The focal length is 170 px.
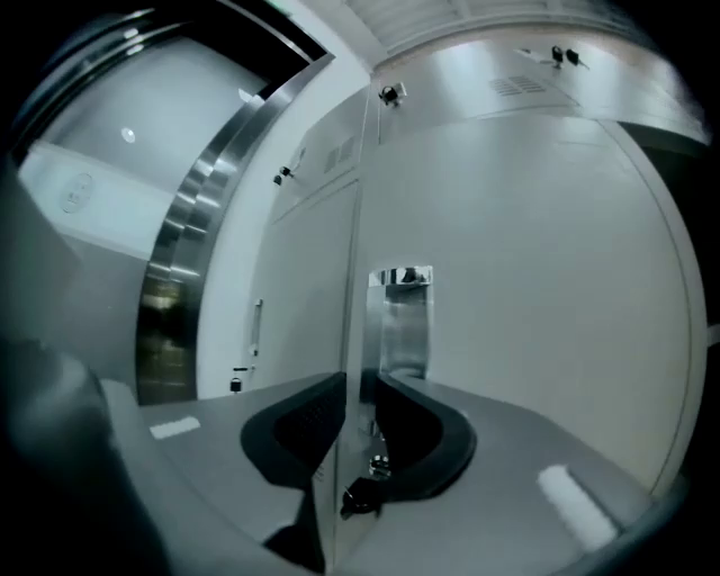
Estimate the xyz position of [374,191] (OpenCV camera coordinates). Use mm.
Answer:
(13, -94, 157)

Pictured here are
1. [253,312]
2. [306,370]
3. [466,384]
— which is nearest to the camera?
[466,384]

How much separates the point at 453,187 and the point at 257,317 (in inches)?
14.20

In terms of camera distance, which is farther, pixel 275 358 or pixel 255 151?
pixel 255 151

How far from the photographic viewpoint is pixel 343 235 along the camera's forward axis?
0.186 m

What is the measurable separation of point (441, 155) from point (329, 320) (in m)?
0.185

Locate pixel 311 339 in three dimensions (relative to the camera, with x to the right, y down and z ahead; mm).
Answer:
(-55, 59, 179)

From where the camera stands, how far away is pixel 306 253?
229 millimetres

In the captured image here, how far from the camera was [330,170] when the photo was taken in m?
0.251

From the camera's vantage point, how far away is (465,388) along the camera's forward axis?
92 mm

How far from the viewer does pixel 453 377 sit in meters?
0.092

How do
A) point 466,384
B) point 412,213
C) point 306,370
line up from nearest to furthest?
point 466,384 < point 412,213 < point 306,370

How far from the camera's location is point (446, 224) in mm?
106

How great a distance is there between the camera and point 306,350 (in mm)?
181

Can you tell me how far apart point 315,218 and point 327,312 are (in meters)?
0.146

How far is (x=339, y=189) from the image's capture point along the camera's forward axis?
217mm

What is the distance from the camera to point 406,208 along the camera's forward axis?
12.9cm

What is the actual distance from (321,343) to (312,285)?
73 mm

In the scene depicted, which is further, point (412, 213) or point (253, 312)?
point (253, 312)

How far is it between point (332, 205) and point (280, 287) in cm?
15.0

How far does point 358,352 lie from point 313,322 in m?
0.074

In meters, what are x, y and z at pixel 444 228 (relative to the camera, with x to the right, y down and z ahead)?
(0.057, -0.039, 0.106)

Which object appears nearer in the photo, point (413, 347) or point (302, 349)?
point (413, 347)
